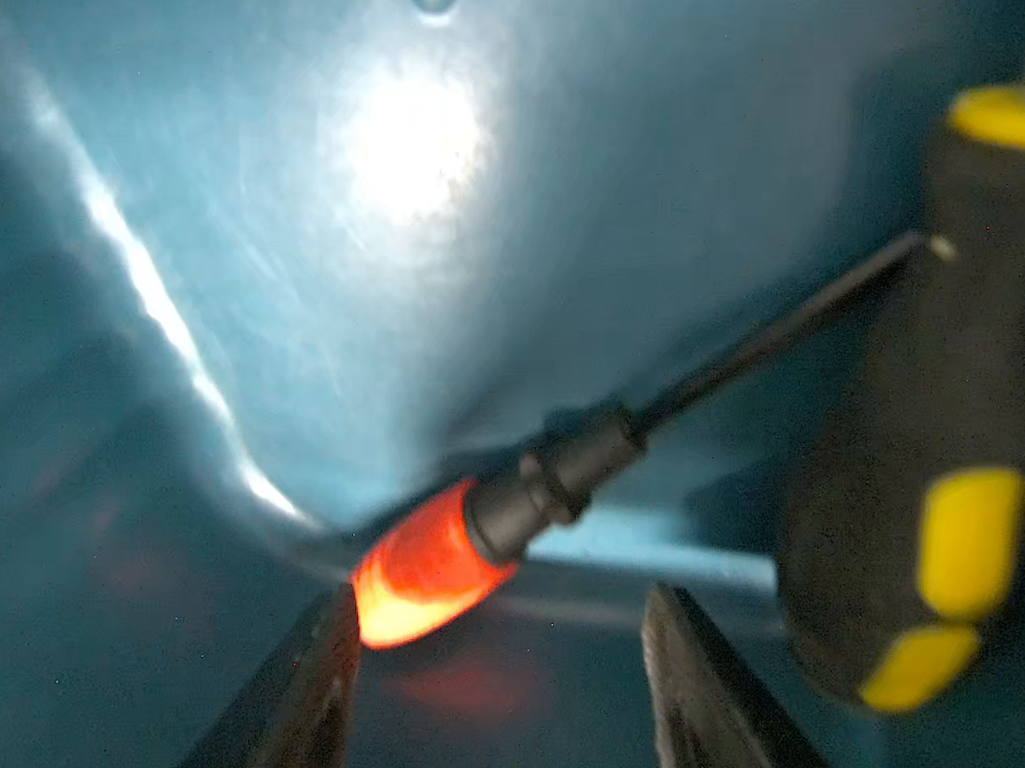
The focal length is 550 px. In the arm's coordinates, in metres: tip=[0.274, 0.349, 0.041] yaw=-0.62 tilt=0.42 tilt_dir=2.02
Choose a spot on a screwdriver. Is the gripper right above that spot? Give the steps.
Screwdriver: at (399, 573)
Spot straight below the gripper: (551, 528)
Gap right in the image ≈ -0.027 m
Gap up in the image ≈ -0.006 m
Image right, in the arm's axes = (cos(yaw), sin(yaw)) = (cos(-0.62), sin(-0.62)) = (0.814, -0.581)
Image up, in the arm's axes = (-sin(yaw), cos(yaw)) = (0.581, 0.814)
Move = gap right × image right + gap up × image up = -0.027 × (0.814, -0.581) + (-0.006) × (0.581, 0.814) = (-0.025, 0.011) m
New position = tip + move = (0.274, 0.349) + (-0.025, 0.011) = (0.249, 0.360) m
Distance to move = √((-0.025)² + 0.011²) = 0.027 m
Lined up (within 0.02 m)? 0.027 ≥ 0.02, so no
